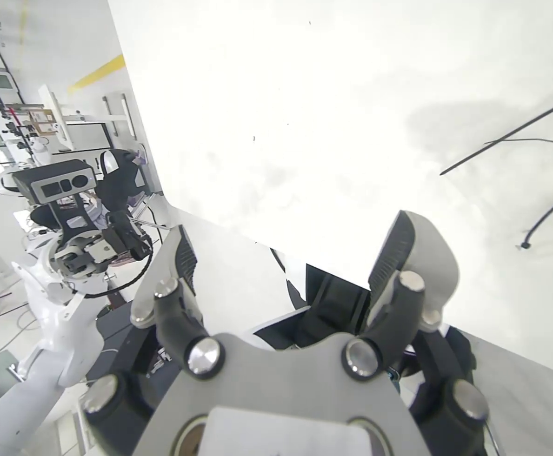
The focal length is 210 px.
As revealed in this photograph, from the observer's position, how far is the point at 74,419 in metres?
4.327

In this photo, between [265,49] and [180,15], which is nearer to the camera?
[265,49]

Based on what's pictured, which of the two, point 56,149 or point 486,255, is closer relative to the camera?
point 486,255

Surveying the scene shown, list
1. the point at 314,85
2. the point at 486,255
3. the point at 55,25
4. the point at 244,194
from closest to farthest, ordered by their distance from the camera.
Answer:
the point at 486,255, the point at 314,85, the point at 244,194, the point at 55,25

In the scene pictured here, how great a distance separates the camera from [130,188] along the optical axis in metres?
2.385

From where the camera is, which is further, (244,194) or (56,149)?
(56,149)

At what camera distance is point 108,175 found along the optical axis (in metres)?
2.253

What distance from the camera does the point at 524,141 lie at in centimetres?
14.5

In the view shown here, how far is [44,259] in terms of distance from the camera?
320 mm

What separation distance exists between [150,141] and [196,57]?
0.361 meters

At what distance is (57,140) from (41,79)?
3086 mm

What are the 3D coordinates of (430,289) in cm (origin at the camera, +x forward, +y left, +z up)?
(7.4, -5.6, -2.2)

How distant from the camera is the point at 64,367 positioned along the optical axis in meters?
0.480

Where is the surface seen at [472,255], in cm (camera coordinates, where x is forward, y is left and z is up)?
(20.0, -19.6, -2.7)

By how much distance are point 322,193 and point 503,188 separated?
0.180 m

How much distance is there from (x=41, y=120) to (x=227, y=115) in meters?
2.888

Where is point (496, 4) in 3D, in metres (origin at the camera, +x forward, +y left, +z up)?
(0.124, -0.158, 0.160)

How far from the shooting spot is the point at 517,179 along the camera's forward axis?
157 millimetres

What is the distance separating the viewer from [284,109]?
275mm

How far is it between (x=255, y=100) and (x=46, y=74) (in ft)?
18.792

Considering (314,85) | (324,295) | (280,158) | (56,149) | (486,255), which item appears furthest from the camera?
(56,149)

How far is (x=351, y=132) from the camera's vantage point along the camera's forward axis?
0.229m

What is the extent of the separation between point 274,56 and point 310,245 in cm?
27.7
